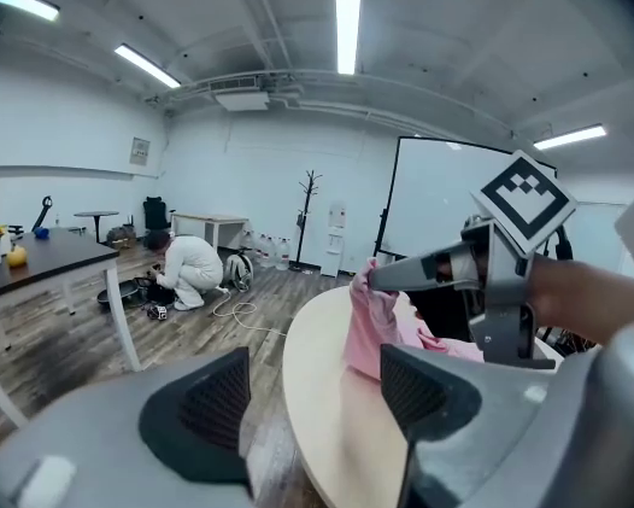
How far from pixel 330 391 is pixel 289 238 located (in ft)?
10.12

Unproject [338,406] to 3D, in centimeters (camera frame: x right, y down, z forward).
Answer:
(3.2, 22.5, 22.1)

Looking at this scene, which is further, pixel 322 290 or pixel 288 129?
pixel 288 129

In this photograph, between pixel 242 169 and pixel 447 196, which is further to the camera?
pixel 242 169

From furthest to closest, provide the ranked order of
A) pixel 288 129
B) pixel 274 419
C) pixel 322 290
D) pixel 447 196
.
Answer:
pixel 288 129 → pixel 322 290 → pixel 447 196 → pixel 274 419

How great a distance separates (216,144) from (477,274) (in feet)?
14.39

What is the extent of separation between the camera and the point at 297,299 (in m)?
2.09

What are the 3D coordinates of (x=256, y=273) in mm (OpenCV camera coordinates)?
(-928, 293, 2683)

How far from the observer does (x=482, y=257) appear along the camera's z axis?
0.11 meters

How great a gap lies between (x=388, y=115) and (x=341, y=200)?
1.57 meters

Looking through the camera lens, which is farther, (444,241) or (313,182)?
(313,182)

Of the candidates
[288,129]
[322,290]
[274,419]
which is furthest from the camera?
[288,129]

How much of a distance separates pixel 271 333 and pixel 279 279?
4.065ft

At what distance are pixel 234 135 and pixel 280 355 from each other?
389.6 centimetres

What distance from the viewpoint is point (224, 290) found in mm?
1895

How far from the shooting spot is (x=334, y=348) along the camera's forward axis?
35.7 centimetres

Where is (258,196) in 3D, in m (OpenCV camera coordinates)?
(-1.078, -1.079, 3.210)

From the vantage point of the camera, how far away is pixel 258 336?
135.0 cm

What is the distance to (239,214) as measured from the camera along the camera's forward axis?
10.828ft

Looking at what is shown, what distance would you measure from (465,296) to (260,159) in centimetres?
368.0

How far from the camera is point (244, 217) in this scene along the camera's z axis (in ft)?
10.82

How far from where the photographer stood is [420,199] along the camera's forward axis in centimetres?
116.4

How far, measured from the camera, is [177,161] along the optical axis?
3254 millimetres
